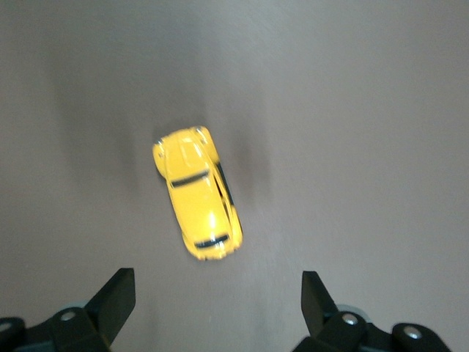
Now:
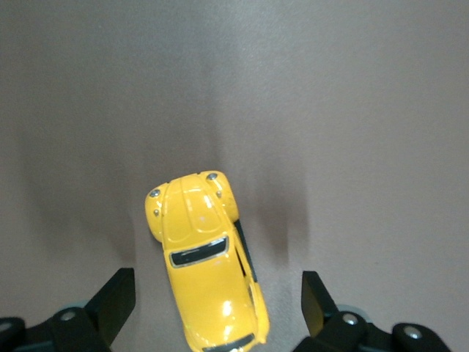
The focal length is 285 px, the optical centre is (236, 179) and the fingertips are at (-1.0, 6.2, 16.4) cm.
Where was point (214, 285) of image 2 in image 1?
[200, 199]
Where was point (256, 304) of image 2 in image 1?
[230, 215]
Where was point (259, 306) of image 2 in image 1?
[233, 219]
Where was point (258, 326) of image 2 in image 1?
[232, 231]
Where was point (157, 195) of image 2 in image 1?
[161, 143]
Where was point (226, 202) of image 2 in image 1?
[208, 148]
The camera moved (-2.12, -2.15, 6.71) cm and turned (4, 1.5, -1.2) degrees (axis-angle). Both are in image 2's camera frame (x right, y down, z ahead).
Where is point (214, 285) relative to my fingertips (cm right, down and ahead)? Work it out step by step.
Same point in image 1: (200, 199)
Lens distortion: small
Without the rotation = (200, 199) rotated by (-4, -1.5, 1.2) degrees = (191, 218)
Parallax in y = 218 - 285 = -67 px
Pixels from centre = 218 - 179 = 39 px
Depth = (focal length * move down - pixels from centre * move ahead) / parallax = (285 * (-2.15) - 39 * 6.71) / (-67) = (-612.75 - 261.69) / (-67) = -874.44 / (-67) = 13.1 cm
Right of the camera = (x - centre x) * depth / focal length = (214 - 236) * 13.1 / 285 = -1.0 cm
Down from the camera = (y - centre y) * depth / focal length = (285 - 179) * 13.1 / 285 = 4.9 cm
From the fingertips = (right, down, depth) - fingertips = (-1.0, 4.9, 13.1) - (-1.0, 6.2, 16.4) = (0.0, -1.3, -3.3) cm
If I closed now, would that point be between the fingertips? maybe
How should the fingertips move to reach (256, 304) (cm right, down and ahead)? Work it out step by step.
Same point in image 1: (230, 215)
Lens distortion: small
Without the rotation = (230, 215) rotated by (-4, -1.5, 1.2) degrees = (221, 235)
Parallax in y = 235 - 304 = -69 px
Pixels from centre = 235 - 179 = 56 px
Depth = (focal length * move down - pixels from centre * move ahead) / parallax = (285 * (-2.15) - 56 * 6.71) / (-69) = (-612.75 - 375.76) / (-69) = -988.51 / (-69) = 14.3 cm
Right of the camera = (x - centre x) * depth / focal length = (256 - 236) * 14.3 / 285 = 1.0 cm
Down from the camera = (y - centre y) * depth / focal length = (304 - 179) * 14.3 / 285 = 6.3 cm
From the fingertips = (right, down, depth) - fingertips = (1.0, 6.3, 14.3) - (-1.0, 6.2, 16.4) = (2.0, 0.1, -2.1) cm
If I closed now, would that point be between the fingertips? maybe
